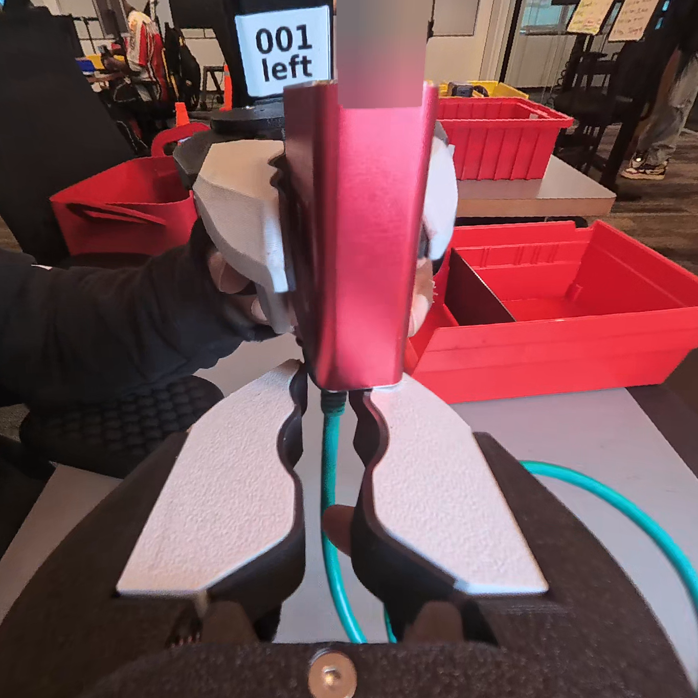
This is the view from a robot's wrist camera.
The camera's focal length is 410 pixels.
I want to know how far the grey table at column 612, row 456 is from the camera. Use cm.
37.1 centimetres.
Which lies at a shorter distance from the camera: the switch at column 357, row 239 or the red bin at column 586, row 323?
The switch.
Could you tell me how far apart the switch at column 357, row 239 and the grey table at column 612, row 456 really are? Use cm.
38.7 centimetres.
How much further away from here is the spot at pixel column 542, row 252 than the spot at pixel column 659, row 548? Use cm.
25.4 centimetres.
